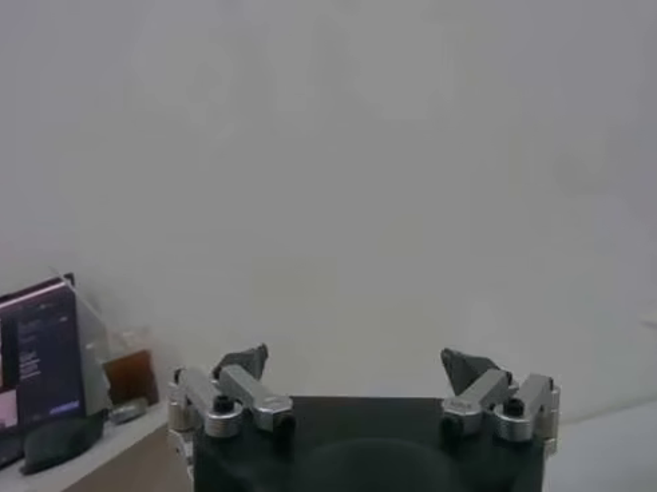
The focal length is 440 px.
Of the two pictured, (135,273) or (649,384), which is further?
(135,273)

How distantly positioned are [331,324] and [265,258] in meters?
0.15

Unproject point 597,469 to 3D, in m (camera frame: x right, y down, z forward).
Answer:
(0.297, 0.247, 0.472)

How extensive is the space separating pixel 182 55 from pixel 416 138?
43.1 centimetres

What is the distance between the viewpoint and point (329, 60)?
28.17 inches

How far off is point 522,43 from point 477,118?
12.8cm

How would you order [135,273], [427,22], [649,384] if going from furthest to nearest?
[135,273] > [427,22] > [649,384]

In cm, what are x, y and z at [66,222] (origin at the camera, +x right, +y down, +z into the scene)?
(-48.6, -4.3, 82.4)

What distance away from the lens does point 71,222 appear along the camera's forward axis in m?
0.82

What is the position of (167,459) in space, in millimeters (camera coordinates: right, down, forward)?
(-279, 371, 762)

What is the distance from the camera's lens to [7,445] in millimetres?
715

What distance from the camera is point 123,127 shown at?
79.8 centimetres

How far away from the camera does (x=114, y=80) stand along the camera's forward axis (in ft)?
2.63

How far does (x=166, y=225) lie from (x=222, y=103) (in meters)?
0.23

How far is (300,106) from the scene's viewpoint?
2.384 feet

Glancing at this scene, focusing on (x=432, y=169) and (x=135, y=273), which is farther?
(x=135, y=273)

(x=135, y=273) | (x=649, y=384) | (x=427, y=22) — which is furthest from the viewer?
(x=135, y=273)

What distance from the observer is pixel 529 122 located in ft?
2.15

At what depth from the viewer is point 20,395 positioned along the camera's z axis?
2.571 ft

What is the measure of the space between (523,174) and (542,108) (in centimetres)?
10.1

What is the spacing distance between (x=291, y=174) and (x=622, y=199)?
500mm

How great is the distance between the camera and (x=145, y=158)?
2.587ft

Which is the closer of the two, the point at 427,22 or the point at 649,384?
the point at 649,384
